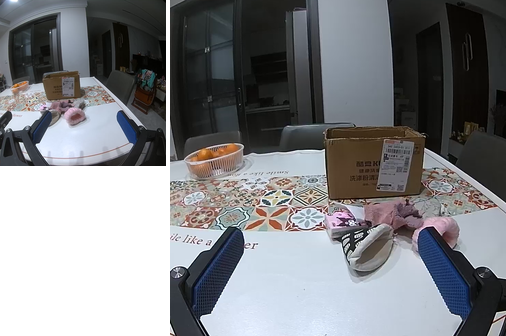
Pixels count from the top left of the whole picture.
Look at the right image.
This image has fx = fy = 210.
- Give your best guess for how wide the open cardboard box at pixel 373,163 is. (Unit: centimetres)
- 23.2cm
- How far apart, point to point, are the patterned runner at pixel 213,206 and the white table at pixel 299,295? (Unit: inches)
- 14.5in
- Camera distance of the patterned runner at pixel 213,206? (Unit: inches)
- 19.5in
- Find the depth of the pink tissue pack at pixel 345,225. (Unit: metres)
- 0.364m
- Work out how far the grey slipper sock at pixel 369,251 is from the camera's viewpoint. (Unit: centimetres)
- 30.2cm
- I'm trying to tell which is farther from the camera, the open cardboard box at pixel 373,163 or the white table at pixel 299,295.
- the open cardboard box
